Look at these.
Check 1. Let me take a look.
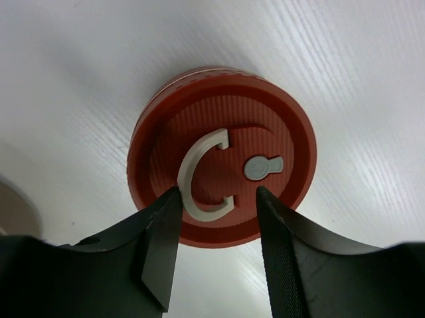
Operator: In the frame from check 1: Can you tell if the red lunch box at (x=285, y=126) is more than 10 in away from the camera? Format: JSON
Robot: {"estimate": false}
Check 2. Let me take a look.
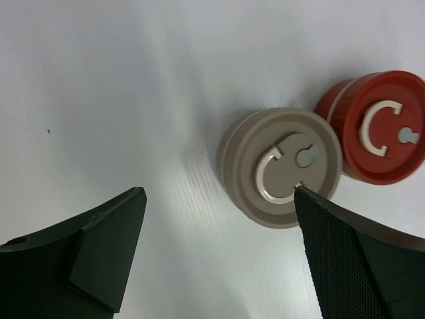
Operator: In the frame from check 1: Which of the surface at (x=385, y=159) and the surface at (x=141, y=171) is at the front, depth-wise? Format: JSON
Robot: {"estimate": "surface at (x=141, y=171)"}
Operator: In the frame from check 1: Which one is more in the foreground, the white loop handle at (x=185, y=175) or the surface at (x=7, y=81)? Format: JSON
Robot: {"estimate": "white loop handle at (x=185, y=175)"}
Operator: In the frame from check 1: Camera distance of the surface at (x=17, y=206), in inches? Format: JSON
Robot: {"estimate_in": 7.8}
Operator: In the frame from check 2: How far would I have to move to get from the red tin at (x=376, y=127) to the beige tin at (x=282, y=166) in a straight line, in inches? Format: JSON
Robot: {"estimate_in": 4.2}
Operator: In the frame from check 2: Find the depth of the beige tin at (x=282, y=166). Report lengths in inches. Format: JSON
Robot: {"estimate_in": 9.3}
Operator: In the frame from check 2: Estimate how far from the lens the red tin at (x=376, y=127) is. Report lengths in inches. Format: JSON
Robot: {"estimate_in": 10.0}
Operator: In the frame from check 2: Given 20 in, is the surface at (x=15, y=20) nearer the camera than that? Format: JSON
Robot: {"estimate": true}
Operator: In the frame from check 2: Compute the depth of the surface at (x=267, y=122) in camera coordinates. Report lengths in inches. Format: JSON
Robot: {"estimate_in": 9.0}
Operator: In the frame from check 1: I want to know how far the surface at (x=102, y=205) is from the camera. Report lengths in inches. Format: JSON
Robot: {"estimate_in": 8.8}
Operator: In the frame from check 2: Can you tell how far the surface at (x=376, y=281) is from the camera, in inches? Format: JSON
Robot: {"estimate_in": 2.8}
